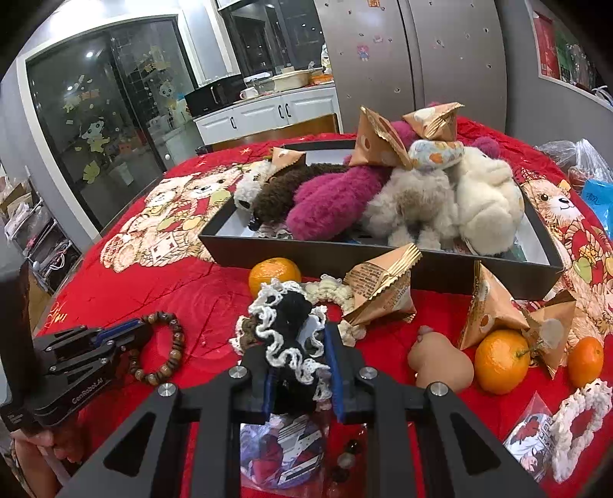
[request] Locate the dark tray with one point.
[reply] (306, 253)
